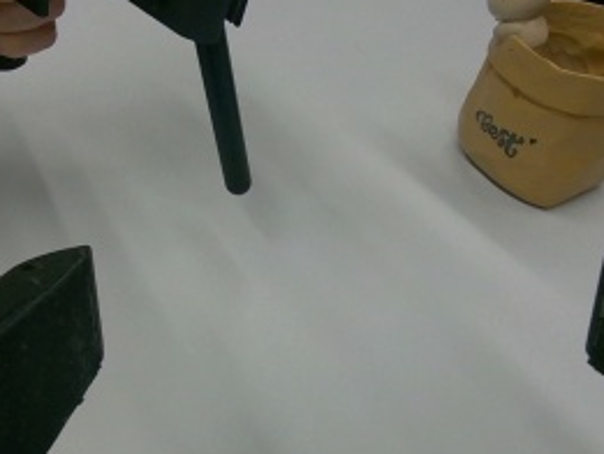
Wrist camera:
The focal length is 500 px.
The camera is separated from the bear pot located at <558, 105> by 22.1 centimetres.
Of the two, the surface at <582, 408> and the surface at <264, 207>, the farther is the surface at <264, 207>.
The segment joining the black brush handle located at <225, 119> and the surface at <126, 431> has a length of 12.5 centimetres.
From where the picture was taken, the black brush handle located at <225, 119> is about 19.8 centimetres away.
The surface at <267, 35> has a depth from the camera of 40.0 centimetres.
